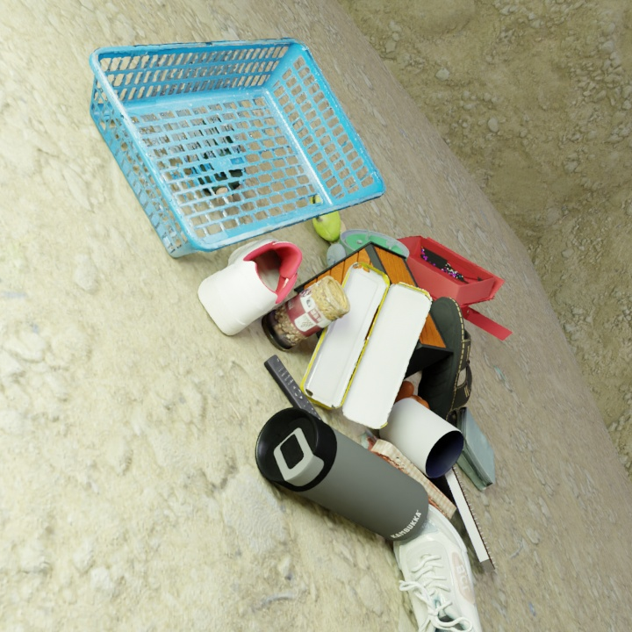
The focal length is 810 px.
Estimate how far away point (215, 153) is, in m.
1.071
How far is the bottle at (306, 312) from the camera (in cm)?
104.8
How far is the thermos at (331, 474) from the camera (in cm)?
93.7
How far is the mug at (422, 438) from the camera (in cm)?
117.3
